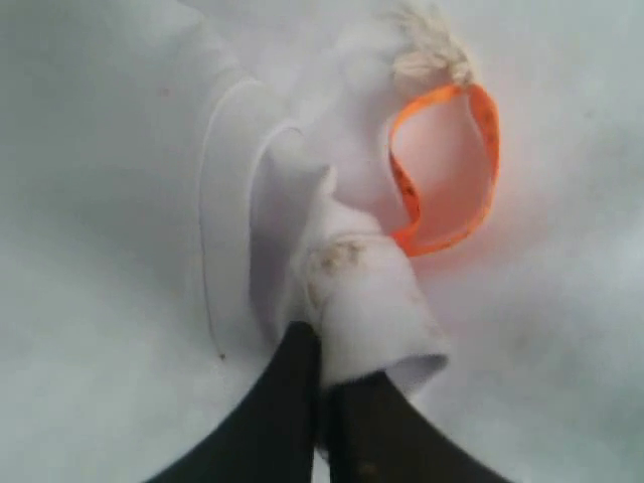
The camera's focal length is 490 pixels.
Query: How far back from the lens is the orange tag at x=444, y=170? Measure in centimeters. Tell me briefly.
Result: Roughly 13.0 cm from the viewpoint.
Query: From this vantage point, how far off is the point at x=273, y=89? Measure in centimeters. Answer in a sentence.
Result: It's roughly 15.2 cm from the lens.
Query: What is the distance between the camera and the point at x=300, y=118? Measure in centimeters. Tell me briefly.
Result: 14.8 cm from the camera.
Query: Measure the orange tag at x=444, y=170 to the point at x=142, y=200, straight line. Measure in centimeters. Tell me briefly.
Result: roughly 10.3 cm
